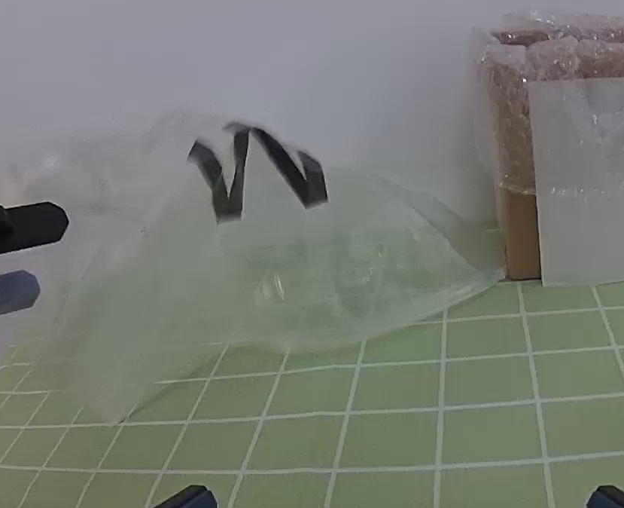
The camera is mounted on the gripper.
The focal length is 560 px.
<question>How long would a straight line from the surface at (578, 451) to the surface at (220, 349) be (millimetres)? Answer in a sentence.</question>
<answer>I'd say 237 mm.</answer>
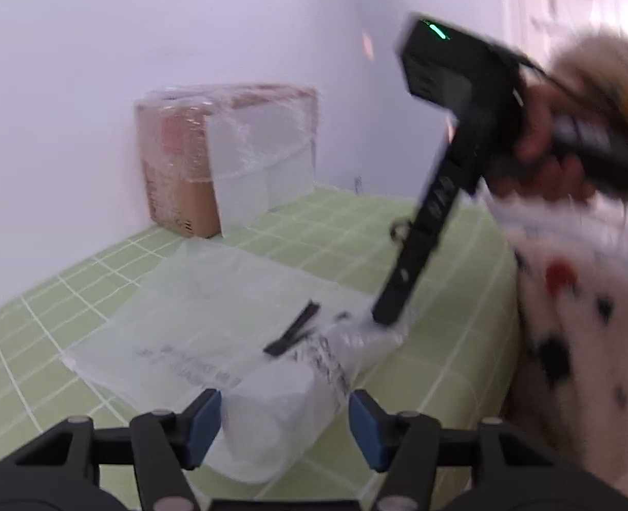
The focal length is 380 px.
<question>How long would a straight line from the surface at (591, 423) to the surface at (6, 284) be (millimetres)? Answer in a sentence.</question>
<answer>I'd say 560 mm.</answer>
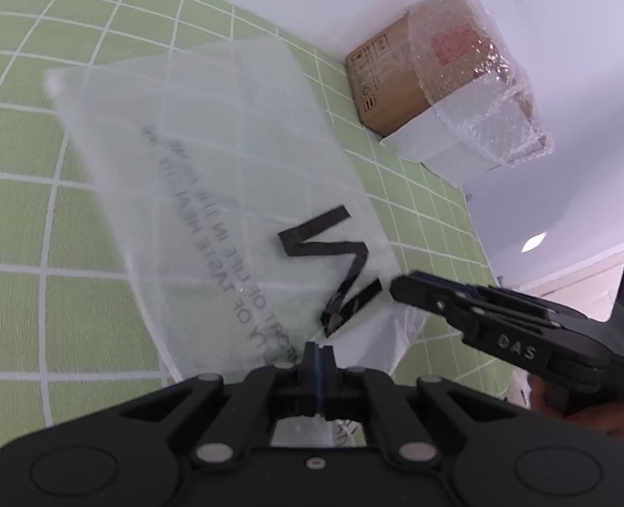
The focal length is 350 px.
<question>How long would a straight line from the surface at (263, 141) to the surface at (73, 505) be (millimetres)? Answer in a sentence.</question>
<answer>I'd say 216 mm.</answer>
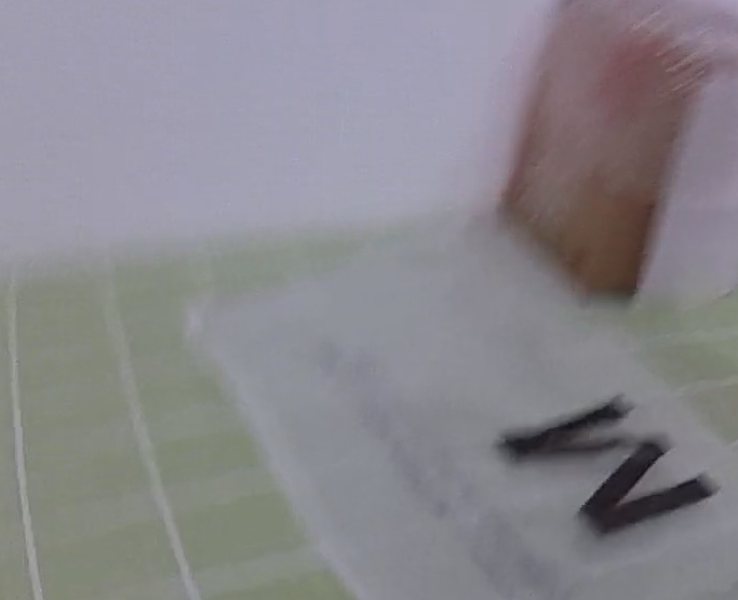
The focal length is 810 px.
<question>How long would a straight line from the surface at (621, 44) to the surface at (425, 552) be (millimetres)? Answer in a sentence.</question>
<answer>I'd say 268 mm.</answer>
